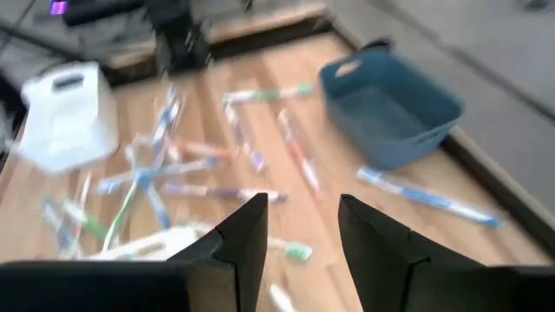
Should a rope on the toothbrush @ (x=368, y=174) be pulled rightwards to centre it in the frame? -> No
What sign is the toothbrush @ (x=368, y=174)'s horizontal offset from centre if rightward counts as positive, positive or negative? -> Positive
